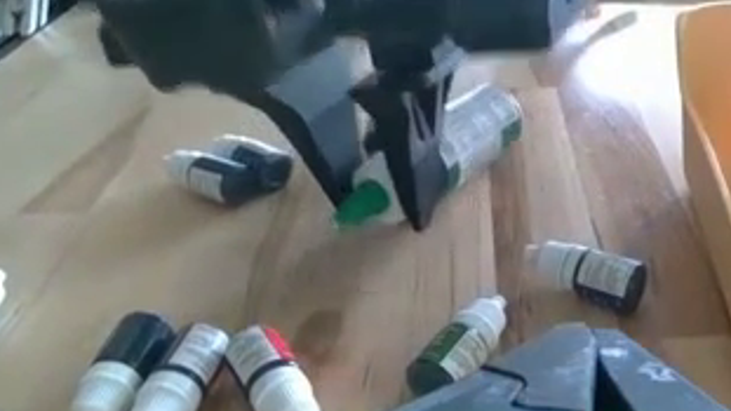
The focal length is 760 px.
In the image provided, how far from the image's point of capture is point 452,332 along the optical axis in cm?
24.7

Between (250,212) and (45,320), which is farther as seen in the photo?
(250,212)

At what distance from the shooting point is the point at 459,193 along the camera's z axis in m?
0.359

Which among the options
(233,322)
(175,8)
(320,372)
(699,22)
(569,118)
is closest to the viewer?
(175,8)

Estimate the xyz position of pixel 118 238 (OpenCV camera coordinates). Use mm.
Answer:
(-102, 14, 353)

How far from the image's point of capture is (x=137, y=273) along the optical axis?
32.9 cm

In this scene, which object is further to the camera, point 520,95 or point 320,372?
point 520,95

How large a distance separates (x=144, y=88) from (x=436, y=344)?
315 mm

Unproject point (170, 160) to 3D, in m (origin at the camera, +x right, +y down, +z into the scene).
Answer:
(-0.087, -0.020, 0.382)

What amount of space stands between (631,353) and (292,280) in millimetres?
229

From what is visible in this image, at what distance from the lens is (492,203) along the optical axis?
34.8 cm

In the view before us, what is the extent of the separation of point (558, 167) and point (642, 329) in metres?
0.125

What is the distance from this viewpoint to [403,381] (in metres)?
0.257

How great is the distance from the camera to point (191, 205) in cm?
37.2

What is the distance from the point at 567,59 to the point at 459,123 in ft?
0.558

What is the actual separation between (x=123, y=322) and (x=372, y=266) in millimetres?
94

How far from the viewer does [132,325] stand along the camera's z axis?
0.268 m

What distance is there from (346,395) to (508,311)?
0.069 m

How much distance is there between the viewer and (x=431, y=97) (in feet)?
0.976

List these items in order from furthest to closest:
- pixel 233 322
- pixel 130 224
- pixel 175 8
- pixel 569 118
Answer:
pixel 569 118 → pixel 130 224 → pixel 233 322 → pixel 175 8

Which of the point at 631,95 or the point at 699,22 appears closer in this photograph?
the point at 699,22

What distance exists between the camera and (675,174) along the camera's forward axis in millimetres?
357

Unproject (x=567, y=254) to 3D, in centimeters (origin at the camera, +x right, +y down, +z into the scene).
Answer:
(7.6, 1.8, 28.1)
